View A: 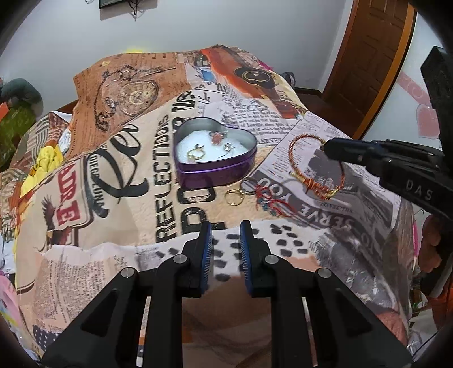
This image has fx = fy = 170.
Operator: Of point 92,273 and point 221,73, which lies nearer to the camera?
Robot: point 92,273
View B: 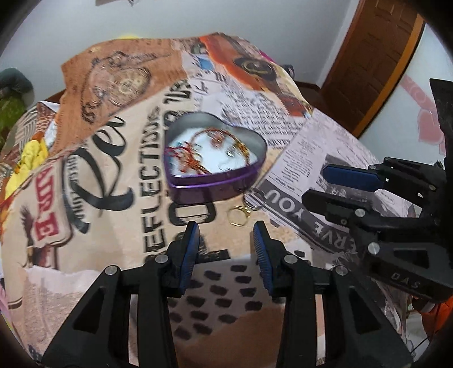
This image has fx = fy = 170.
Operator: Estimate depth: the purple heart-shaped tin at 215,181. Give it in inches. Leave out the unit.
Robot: 5.3
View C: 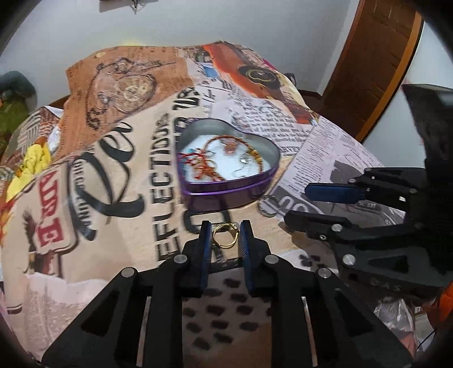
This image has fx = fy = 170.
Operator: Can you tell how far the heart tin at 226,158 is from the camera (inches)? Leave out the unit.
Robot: 6.4
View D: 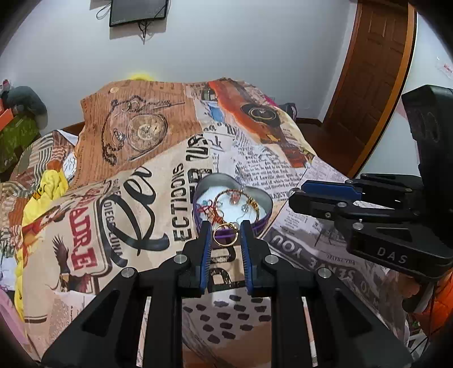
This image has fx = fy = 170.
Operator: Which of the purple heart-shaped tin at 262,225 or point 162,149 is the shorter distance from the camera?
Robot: purple heart-shaped tin at 262,225
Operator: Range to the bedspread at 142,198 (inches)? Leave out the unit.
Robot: 9.7
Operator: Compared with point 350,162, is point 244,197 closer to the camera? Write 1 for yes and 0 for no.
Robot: 1
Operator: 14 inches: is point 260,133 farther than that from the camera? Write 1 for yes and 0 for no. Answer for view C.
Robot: 0
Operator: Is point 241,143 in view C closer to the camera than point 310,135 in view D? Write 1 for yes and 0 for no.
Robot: 1
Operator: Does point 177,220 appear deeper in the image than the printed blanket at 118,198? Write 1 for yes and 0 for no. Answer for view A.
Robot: 0
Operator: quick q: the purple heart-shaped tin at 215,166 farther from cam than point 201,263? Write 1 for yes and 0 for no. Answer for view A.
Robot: 1
